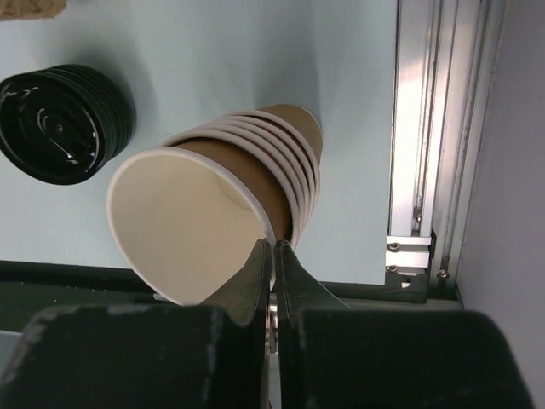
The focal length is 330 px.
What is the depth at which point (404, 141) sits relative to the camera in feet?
0.942

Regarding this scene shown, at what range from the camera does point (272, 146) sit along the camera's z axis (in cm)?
16.6

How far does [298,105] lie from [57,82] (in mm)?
185

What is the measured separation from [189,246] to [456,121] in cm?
24.2

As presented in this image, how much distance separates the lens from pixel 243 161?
0.475 ft

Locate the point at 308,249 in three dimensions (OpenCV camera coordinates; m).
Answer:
(0.034, 0.045, 0.357)

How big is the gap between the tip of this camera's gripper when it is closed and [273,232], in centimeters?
1.4

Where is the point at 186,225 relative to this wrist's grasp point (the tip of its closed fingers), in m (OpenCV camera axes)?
(-0.051, -0.006, 0.046)

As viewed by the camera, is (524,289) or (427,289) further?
(427,289)

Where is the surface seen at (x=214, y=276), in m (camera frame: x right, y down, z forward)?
(-0.035, 0.039, 0.185)

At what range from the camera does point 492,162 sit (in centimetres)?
27.7

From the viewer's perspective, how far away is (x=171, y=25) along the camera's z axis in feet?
0.890

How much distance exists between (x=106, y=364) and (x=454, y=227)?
1.176 ft

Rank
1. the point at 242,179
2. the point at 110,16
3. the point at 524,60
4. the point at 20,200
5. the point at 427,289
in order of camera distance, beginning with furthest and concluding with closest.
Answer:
the point at 20,200 > the point at 427,289 > the point at 110,16 > the point at 524,60 > the point at 242,179

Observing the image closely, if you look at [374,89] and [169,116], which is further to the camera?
[169,116]

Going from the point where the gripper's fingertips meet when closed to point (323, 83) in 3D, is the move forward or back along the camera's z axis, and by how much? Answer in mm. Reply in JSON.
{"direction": "forward", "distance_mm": 119}

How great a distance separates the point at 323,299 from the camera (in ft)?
0.269

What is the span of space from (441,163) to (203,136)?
0.766ft

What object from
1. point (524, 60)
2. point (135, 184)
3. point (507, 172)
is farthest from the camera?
point (507, 172)

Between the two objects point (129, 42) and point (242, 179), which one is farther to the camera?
point (129, 42)

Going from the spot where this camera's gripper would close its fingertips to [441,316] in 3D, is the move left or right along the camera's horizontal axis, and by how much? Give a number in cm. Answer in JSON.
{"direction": "right", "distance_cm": 1.8}

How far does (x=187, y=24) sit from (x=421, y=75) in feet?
0.627

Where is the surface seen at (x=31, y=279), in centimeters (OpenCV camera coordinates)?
(-37.5, 11.1, 50.5)

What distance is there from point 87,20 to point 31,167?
0.442 ft

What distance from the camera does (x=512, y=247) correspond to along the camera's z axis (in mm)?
246

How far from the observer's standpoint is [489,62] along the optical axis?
260 millimetres

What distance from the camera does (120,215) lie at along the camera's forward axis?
0.532ft
